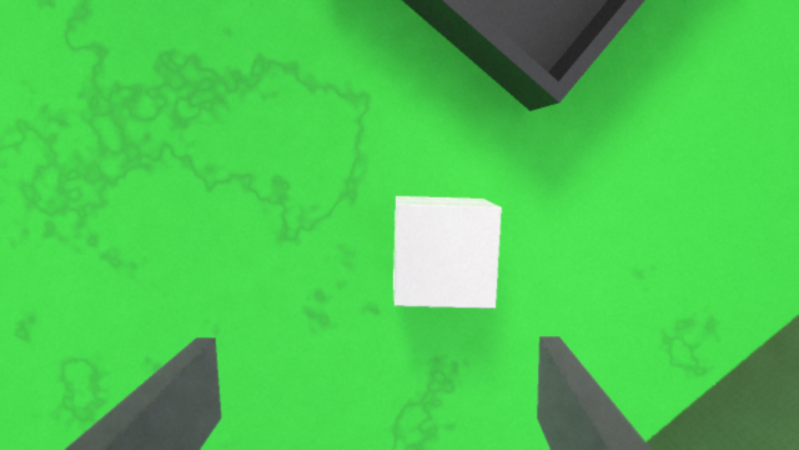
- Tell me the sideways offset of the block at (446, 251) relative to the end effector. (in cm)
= right 2.0
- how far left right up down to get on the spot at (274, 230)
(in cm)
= left 4.7, up 2.2
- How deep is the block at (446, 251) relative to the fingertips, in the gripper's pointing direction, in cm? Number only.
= 5.3
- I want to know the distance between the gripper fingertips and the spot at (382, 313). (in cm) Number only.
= 8.6
